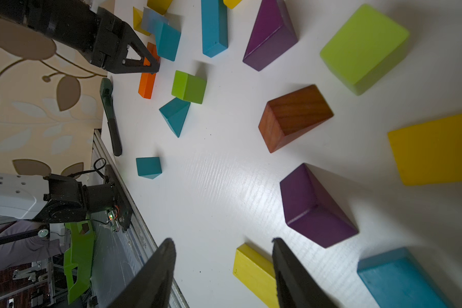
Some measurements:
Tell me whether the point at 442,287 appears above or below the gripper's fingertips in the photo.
In the photo, the point at 442,287 is below the gripper's fingertips.
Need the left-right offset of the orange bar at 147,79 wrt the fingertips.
Estimate: 13.4cm left.
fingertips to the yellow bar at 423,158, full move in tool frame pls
Move the gripper 10.5cm right, 4.4cm up and 1.7cm forward.
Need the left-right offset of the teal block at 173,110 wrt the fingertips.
Estimate: 6.8cm left.
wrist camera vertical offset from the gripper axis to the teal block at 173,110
Go 2.7cm up.
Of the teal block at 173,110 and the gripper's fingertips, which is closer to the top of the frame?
The teal block at 173,110 is closer to the top edge than the gripper's fingertips.
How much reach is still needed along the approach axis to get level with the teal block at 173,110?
Roughly 17.6cm.
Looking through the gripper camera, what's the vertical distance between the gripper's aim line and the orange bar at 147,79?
Estimate: 5.7cm up.
